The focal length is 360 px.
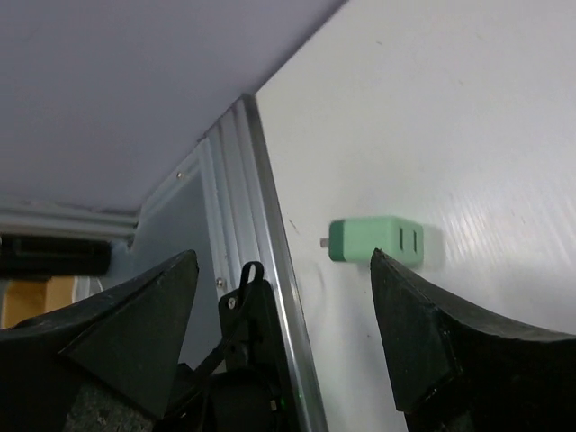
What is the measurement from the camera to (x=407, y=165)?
23.4cm

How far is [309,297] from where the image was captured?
0.916 feet

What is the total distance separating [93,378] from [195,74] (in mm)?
325

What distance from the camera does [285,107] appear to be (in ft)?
1.085

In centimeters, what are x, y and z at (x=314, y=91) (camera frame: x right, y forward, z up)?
(1.7, 30.6, 10.6)

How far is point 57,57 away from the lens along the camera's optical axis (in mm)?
294

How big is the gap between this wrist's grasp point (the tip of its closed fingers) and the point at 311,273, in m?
0.136

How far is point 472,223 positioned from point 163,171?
393 millimetres

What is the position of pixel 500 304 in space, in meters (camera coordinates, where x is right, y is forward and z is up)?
(0.108, 0.184, -0.047)

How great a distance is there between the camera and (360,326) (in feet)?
0.797

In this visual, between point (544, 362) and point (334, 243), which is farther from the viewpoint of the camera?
point (334, 243)

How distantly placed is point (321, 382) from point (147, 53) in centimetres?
31.1

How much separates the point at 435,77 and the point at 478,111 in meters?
0.039

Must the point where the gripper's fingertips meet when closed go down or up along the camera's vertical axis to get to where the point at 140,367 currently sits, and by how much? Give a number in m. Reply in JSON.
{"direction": "down", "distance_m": 0.024}

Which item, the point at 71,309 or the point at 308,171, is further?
the point at 308,171

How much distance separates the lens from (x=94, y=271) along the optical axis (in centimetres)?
56.7

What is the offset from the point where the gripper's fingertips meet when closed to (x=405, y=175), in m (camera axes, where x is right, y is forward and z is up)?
(0.078, 0.084, 0.044)

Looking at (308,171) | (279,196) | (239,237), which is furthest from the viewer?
(239,237)

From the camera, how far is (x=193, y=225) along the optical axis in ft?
1.364

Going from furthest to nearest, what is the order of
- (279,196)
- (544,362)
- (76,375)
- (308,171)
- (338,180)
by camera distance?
(279,196) → (308,171) → (338,180) → (76,375) → (544,362)

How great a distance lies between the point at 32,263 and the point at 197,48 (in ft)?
1.339

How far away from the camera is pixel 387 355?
119 millimetres

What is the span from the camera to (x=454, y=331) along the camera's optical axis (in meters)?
0.069

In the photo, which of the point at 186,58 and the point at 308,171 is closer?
the point at 308,171

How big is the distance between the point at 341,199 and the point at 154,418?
19.5 centimetres

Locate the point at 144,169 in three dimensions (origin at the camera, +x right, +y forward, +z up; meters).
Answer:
(-0.198, 0.463, 0.059)

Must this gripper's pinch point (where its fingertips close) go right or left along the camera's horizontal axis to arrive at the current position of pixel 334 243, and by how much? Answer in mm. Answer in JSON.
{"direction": "right", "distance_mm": 29}
